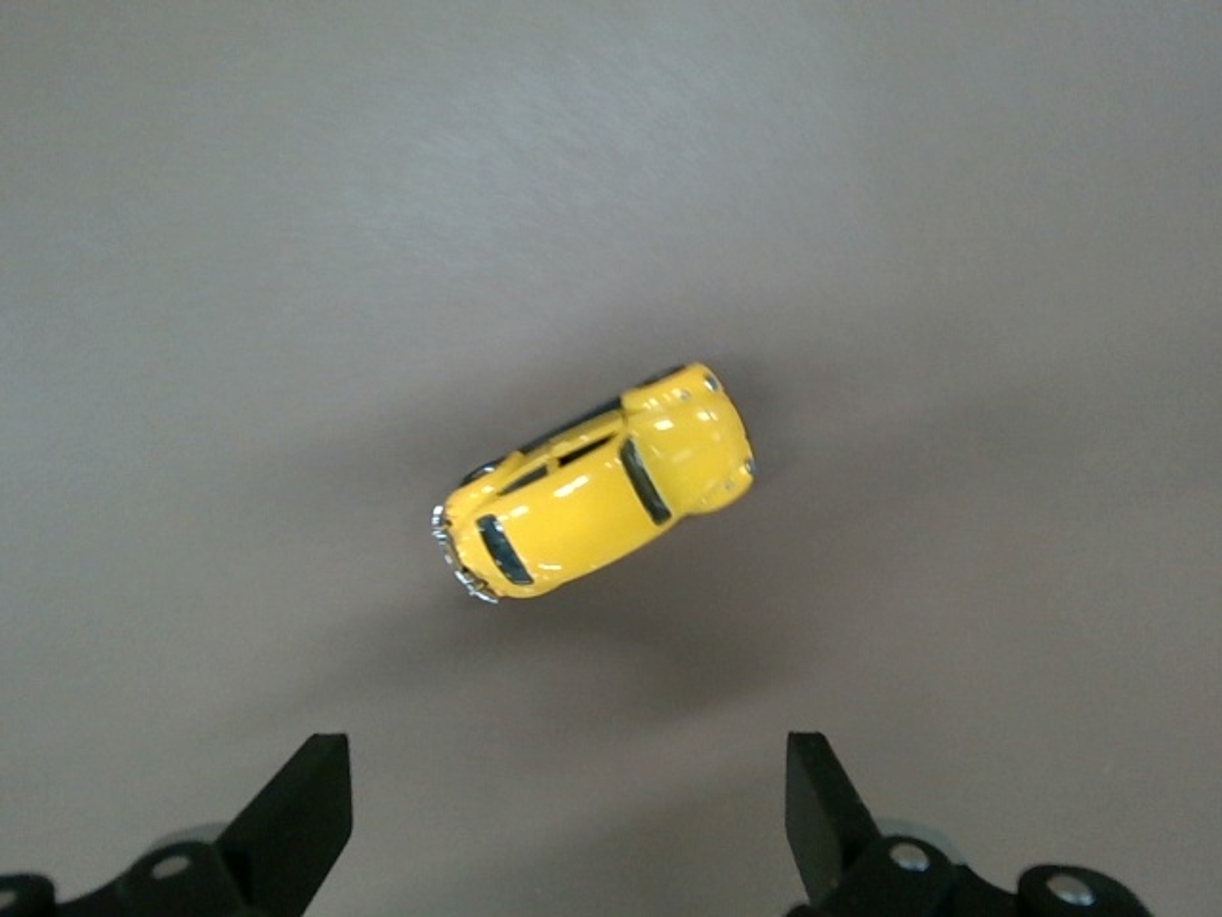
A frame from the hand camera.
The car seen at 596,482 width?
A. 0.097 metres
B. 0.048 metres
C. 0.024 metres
B. 0.048 metres
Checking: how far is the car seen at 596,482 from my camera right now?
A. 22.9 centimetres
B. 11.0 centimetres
A. 22.9 centimetres
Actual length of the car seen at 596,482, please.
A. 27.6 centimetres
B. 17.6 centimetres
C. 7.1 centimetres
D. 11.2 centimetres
D. 11.2 centimetres
